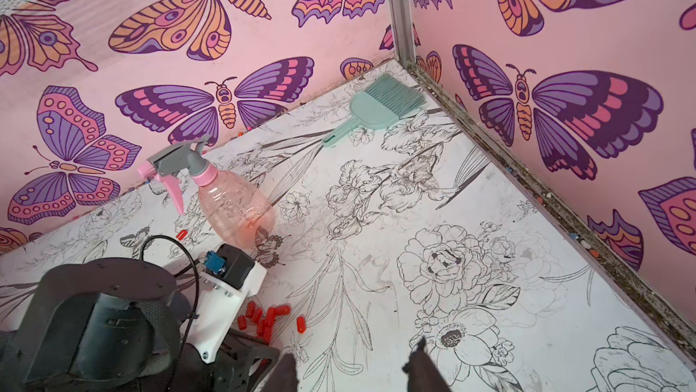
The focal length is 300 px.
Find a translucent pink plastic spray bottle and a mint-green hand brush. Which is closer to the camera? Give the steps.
Translucent pink plastic spray bottle: at (239, 211), depth ~ 41.9 cm
Mint-green hand brush: at (385, 100), depth ~ 56.5 cm
Depths: 41.9 < 56.5
Closer to the camera: translucent pink plastic spray bottle
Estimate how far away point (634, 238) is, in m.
0.33
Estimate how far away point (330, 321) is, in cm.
37.2
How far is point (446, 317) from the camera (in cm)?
34.0
